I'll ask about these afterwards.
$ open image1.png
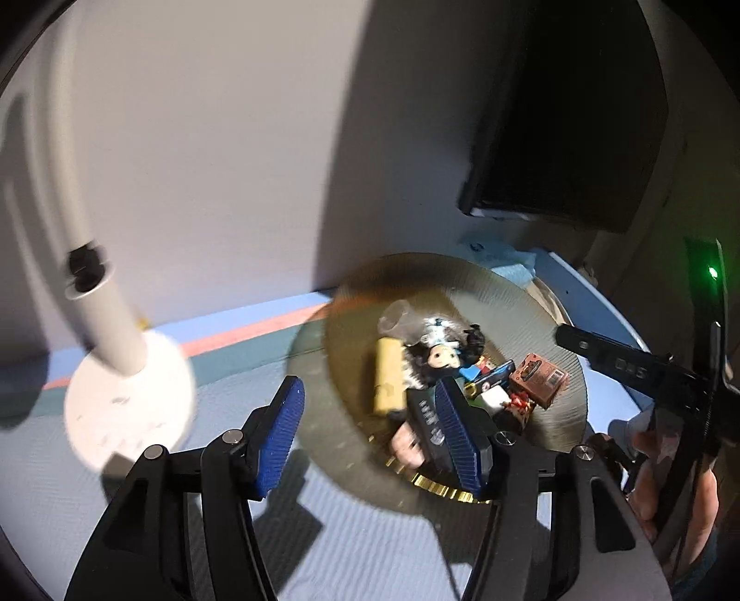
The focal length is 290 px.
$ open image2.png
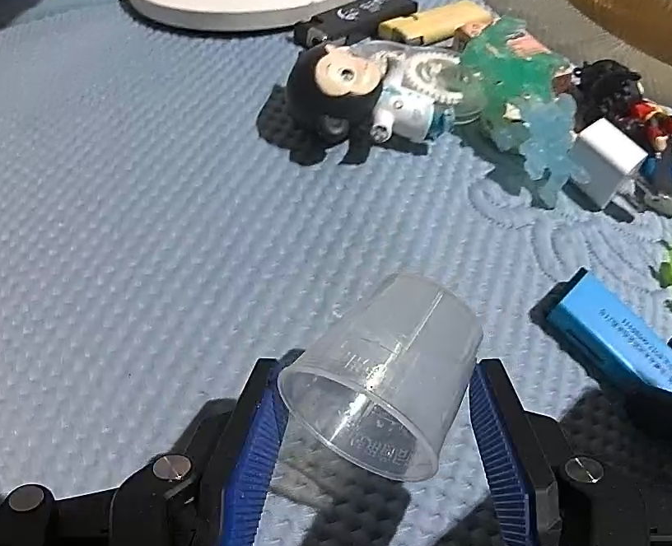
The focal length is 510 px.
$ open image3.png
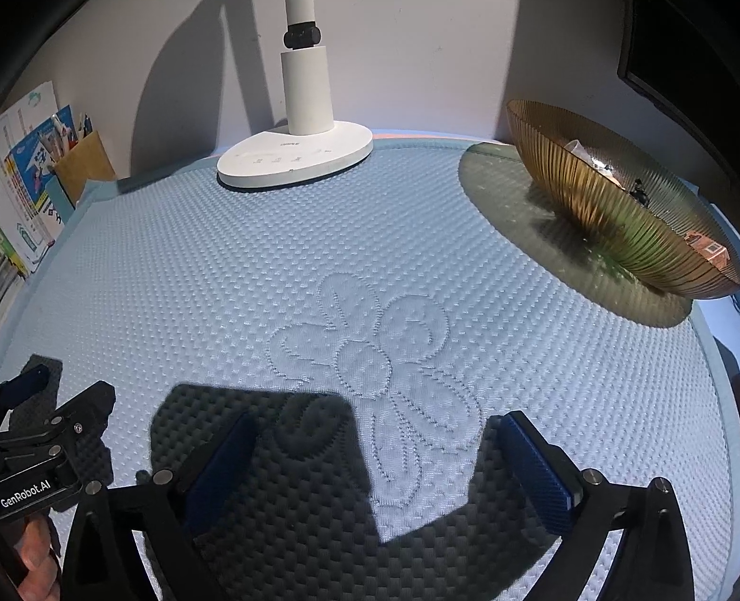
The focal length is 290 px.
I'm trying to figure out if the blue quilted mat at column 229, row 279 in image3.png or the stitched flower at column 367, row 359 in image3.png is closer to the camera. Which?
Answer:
The stitched flower
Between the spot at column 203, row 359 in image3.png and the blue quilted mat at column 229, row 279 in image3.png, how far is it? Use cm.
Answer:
Approx. 5.2 centimetres
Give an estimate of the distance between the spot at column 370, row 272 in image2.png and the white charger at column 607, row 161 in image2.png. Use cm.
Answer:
Approx. 11.2 centimetres
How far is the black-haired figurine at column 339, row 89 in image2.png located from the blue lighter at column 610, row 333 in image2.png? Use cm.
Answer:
Approx. 13.2 centimetres
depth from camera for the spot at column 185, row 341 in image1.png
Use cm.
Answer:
Approx. 25.8 centimetres
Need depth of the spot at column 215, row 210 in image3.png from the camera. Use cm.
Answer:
Approx. 20.7 centimetres
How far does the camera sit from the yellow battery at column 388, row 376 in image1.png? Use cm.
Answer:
Approx. 23.7 centimetres
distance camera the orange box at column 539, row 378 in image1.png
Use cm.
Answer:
Approx. 24.7 centimetres
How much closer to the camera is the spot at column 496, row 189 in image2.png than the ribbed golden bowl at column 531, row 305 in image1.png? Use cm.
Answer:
10.3 centimetres
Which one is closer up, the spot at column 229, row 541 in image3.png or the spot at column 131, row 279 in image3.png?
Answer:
The spot at column 229, row 541 in image3.png
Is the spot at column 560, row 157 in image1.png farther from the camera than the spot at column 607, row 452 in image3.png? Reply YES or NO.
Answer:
YES
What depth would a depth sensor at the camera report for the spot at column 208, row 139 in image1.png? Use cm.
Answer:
Approx. 17.6 centimetres
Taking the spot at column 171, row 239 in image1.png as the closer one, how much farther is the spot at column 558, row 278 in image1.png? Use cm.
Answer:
Approx. 22.8 centimetres
